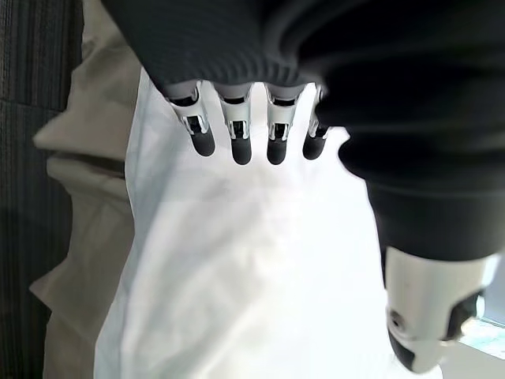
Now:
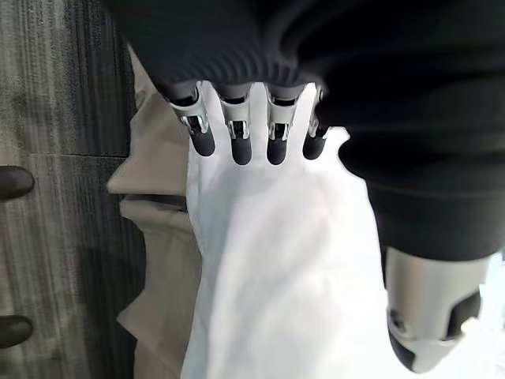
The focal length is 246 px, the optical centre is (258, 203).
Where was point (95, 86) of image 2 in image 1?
[37, 25]
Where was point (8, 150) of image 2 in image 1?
out of view
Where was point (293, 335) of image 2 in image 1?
[214, 304]
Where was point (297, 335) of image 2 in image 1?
[217, 305]
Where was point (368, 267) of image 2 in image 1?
[289, 249]
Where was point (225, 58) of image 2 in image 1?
on the gripper
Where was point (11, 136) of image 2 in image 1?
out of view
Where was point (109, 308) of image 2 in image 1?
[21, 277]
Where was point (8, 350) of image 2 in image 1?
out of view
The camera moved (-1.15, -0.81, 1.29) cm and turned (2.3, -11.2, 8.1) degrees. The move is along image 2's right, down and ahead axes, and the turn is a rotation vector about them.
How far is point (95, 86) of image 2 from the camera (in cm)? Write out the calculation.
Same point in image 1: (37, 25)
Lens distortion: small
Corrected for the turn = (37, 25) rotated by (-2.3, 11.2, -8.1) degrees = (98, 87)
Shift in x = 98 - 95 = 3 px, too small to triangulate
Estimated depth ≈ 55.0 cm
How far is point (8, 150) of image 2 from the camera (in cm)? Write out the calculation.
Same point in image 1: out of view, so can't triangulate
Estimated depth ≈ 50.0 cm
